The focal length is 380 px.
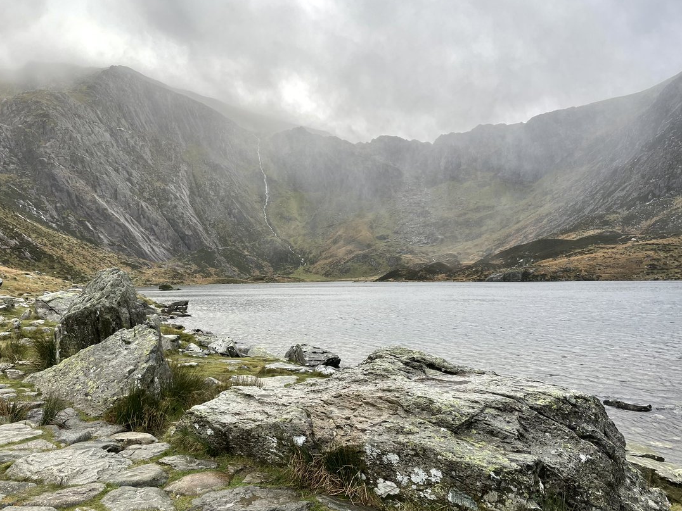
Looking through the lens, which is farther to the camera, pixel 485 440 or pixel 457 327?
pixel 457 327

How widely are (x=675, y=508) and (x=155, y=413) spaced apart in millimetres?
11773

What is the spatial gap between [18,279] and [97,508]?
65.9 metres

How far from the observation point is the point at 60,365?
38.0 feet

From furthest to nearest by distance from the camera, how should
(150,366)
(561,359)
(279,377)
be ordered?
(561,359) → (279,377) → (150,366)

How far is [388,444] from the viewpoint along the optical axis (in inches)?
237

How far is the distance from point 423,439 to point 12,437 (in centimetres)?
775

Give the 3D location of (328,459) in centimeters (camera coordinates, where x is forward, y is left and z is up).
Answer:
(625, 21, -331)

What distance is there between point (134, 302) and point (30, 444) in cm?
1069

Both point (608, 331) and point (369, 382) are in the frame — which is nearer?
point (369, 382)

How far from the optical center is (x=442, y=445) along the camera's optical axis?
5.77 m

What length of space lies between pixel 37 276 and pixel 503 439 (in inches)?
3542

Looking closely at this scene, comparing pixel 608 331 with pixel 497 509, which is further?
pixel 608 331

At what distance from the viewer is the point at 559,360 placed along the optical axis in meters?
28.5

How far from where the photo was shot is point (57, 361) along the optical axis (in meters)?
13.6

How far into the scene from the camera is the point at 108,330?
15282 millimetres

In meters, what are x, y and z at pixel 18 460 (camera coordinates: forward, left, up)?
(6.27, 5.19, -3.31)

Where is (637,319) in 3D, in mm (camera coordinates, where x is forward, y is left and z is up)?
(49449, -38595, -8431)

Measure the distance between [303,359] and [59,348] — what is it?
13.4m

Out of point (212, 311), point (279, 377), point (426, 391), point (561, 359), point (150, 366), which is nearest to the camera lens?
point (426, 391)

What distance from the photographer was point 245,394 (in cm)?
845

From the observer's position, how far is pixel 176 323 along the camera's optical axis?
47.5m

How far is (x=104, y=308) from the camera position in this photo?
15.5 metres
